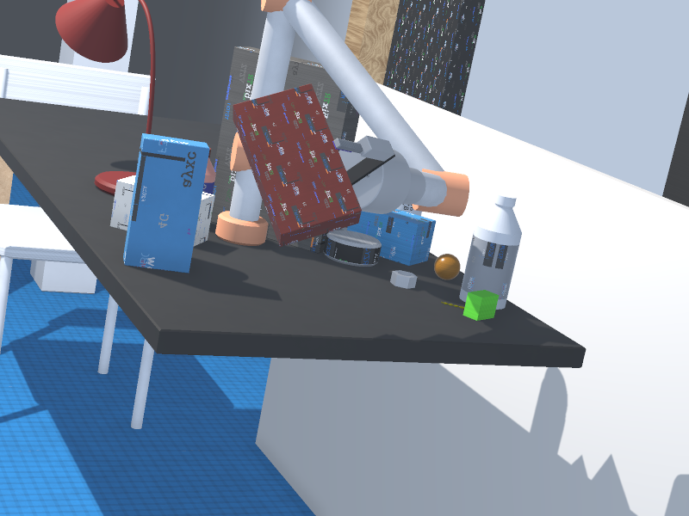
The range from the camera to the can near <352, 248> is 1.88 m.
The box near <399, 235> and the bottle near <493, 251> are 0.22 m apart.
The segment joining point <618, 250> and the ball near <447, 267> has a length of 0.32 m.
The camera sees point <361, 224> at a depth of 1.99 m.
